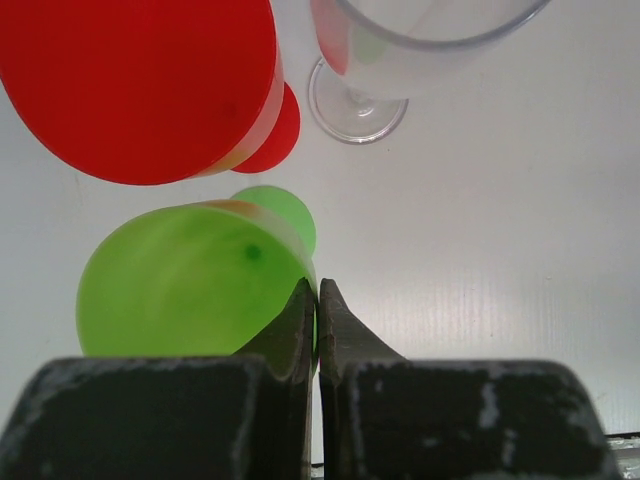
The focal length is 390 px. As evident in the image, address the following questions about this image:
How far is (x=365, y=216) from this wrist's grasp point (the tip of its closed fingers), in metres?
0.150

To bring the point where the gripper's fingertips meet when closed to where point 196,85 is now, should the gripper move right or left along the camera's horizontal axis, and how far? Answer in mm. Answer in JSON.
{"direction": "left", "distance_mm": 36}

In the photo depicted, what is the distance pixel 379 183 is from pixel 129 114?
19.4 centimetres

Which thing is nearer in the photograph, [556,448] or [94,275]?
[556,448]

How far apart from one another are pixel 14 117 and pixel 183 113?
0.809ft

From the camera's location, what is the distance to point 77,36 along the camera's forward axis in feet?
0.401

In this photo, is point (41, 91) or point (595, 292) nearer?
point (41, 91)

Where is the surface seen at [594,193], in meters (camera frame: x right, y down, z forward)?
(0.201, -0.035, 0.285)

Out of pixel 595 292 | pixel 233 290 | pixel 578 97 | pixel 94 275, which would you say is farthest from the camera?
pixel 595 292

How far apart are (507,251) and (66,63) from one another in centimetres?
28.7

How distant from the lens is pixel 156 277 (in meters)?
0.162

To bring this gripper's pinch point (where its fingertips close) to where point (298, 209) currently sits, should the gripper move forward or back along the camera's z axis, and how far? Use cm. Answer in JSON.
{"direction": "forward", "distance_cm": 14.0}

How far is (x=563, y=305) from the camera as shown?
0.987 feet

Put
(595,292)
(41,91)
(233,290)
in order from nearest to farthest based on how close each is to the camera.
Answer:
(41,91), (233,290), (595,292)

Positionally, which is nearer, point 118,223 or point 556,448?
point 556,448

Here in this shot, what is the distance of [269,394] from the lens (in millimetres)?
41

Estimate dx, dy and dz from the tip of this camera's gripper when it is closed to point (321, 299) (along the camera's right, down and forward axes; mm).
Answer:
(2, 0, -28)

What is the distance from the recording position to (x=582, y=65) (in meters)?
0.269

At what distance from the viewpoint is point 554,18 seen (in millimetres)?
264

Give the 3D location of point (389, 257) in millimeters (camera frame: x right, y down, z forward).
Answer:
(50, 13, 296)

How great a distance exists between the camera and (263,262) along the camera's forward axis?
18.1cm

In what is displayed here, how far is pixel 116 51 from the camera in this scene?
12.1 cm

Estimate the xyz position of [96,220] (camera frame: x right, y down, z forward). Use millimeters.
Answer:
(-172, -15, 293)

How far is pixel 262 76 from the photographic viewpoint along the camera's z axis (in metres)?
0.115

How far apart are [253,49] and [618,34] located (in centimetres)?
28.3

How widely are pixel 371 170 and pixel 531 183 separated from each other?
0.388 ft

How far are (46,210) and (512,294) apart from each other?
362 mm
